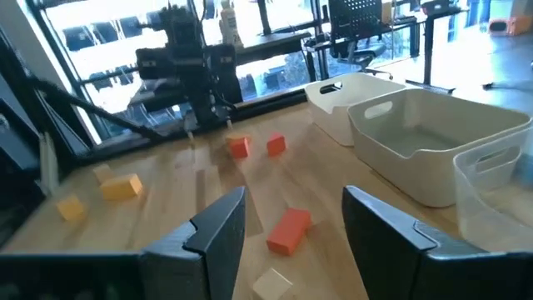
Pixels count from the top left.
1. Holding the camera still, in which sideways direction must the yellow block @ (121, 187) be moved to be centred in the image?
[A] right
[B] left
[A] right
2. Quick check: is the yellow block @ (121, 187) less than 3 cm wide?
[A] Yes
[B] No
[B] No
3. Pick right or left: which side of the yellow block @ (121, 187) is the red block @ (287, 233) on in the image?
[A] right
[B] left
[A] right
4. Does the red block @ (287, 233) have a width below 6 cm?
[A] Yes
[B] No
[A] Yes
